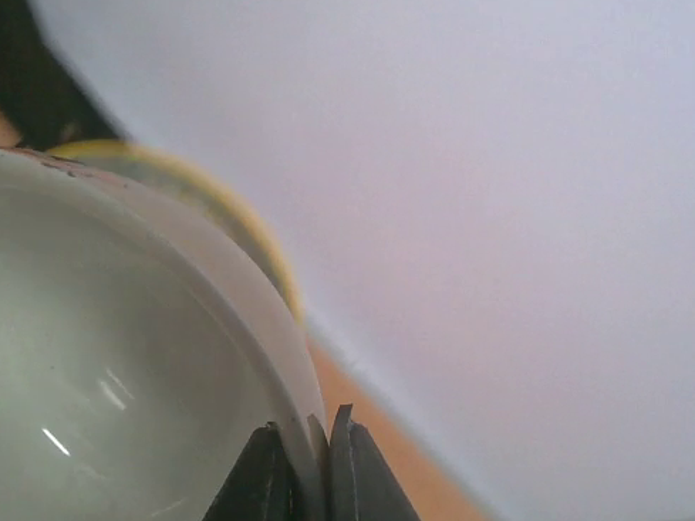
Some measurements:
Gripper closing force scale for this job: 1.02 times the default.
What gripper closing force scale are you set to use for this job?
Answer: 1.02 times the default
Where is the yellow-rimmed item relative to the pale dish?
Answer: The yellow-rimmed item is behind the pale dish, partly hidden by it.
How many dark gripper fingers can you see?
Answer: There are two dark gripper fingers.
When you look at this photo, can you tell me which of the two, the point at (375, 169) or the mint green bowl at (36, 391), is positioned farther away from the camera that took it?
Answer: The point at (375, 169).
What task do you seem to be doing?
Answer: Gripping a dish by its rim
